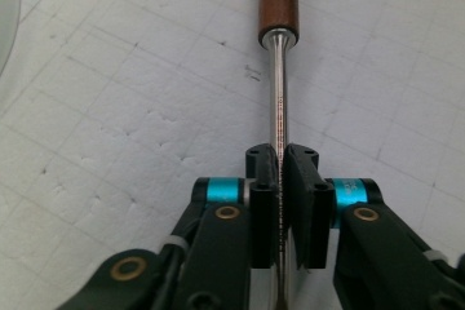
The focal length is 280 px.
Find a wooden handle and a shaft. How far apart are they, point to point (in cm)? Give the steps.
Wooden handle: pixel (278, 20), depth ≈ 9.7 cm
Shaft: pixel (278, 129), depth ≈ 9.4 cm
Offset in the image plane ≈ 3.8 cm
Depth offset = 9.7 − 9.4 = 0.3 cm
Total distance = √(offset in the image plane² + depth offset²) = √(3.8² + 0.3²) = 3.8 cm
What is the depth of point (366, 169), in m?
0.114
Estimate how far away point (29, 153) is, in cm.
11.5
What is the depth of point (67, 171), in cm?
11.3
